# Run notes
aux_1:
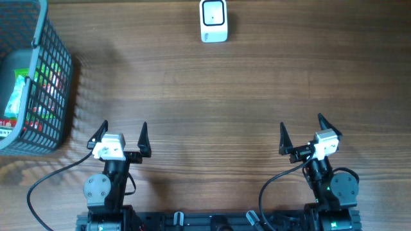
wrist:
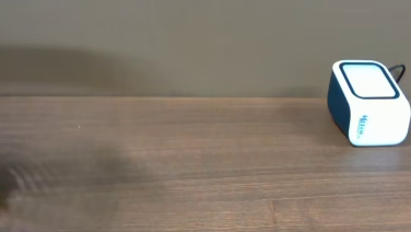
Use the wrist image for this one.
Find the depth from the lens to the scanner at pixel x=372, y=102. 47.7 cm.
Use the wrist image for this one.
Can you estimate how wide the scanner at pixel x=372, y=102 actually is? 11.6 cm.
